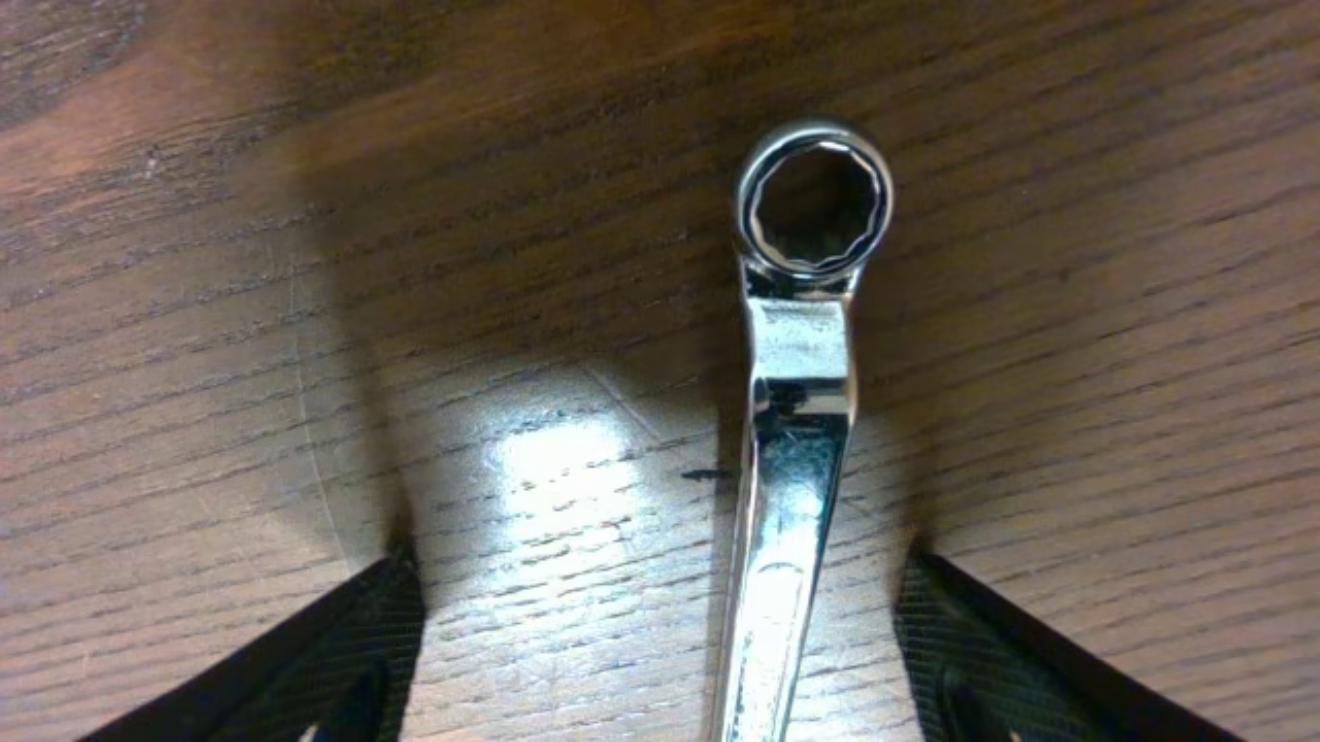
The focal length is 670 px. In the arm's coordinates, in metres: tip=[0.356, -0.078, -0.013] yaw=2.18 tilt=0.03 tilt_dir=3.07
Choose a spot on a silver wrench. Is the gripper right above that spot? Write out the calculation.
Silver wrench: at (799, 258)
Spot straight below the gripper: (652, 601)
Offset right in the picture: about 0.016 m
Offset up in the picture: about 0.052 m
Picture right, in the arm's axes = (cos(yaw), sin(yaw)) = (cos(2.18), sin(2.18)) = (-0.572, 0.820)
Picture up, in the arm's axes = (-sin(yaw), cos(yaw)) = (-0.820, -0.572)
Move = offset right * picture right + offset up * picture up = 0.016 * (-0.572, 0.820) + 0.052 * (-0.820, -0.572) = (-0.052, -0.017) m
Goal = tip + move = (0.356, -0.078) + (-0.052, -0.017) = (0.304, -0.095) m
Length of the move = sqrt((-0.052)^2 + (-0.017)^2) = 0.055 m
Lined up (within 0.02 m)? 0.055 >= 0.02, so no
